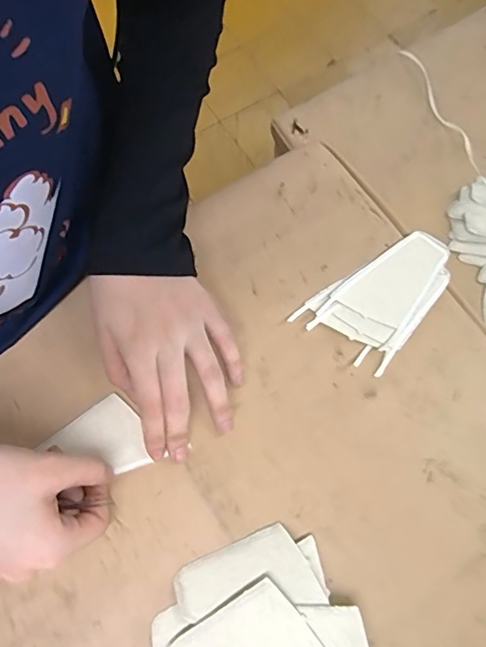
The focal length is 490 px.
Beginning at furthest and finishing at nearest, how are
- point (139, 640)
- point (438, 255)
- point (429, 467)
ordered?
point (438, 255), point (429, 467), point (139, 640)

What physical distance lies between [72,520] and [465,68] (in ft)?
1.759

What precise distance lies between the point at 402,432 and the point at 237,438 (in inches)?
4.59

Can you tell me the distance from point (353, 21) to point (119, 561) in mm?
1525

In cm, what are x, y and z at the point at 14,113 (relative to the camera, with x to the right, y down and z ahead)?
(-9.9, -9.1, 21.5)

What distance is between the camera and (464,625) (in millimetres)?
309

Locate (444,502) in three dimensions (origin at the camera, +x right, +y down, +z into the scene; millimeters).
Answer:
(137, 122, 338)

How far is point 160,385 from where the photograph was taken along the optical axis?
316 millimetres

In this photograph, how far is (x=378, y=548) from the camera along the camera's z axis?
325mm

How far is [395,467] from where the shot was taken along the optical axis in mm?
344

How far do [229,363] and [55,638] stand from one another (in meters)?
0.209

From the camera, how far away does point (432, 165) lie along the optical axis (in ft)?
1.533

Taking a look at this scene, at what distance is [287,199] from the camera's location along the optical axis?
1.351 ft

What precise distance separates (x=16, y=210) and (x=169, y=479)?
19.6 centimetres

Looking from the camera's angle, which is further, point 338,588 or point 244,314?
point 244,314

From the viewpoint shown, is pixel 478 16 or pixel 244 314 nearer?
pixel 244 314

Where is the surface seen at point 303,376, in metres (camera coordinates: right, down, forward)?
(0.043, 0.039, 0.363)

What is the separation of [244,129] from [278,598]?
1.210m

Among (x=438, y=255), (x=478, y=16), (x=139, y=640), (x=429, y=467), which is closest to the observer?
(x=139, y=640)

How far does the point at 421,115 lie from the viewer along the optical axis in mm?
484

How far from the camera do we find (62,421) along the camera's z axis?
0.347 metres

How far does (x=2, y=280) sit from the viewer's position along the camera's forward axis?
28.9cm

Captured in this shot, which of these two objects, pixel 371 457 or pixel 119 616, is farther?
pixel 371 457
